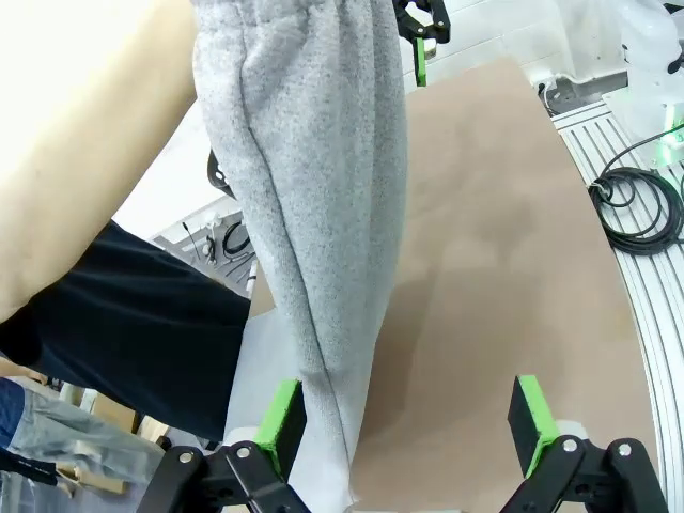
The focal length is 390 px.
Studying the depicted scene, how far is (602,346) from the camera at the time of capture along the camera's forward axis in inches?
13.32

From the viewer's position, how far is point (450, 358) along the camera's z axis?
17.19 inches

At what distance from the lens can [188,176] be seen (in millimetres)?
1297

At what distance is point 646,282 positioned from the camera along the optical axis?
446 mm

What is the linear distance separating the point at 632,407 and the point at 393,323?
0.32m

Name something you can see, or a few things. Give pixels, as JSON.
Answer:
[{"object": "training pants", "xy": [310, 182]}]

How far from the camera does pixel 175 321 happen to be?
561mm

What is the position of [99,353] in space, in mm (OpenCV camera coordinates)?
(-335, 127, 456)

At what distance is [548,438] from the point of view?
85 mm

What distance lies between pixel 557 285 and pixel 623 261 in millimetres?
202

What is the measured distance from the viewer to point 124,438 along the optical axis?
161.4 centimetres

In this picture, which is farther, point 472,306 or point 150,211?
point 150,211

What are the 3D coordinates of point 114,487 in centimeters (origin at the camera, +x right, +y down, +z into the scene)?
(-145.2, 145.5, 188.2)

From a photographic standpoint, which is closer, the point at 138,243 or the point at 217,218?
the point at 138,243

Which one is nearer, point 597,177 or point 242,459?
point 242,459

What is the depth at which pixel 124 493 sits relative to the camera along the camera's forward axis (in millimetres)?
1884

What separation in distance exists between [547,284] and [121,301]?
0.56 metres

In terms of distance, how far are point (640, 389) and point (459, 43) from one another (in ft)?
4.96
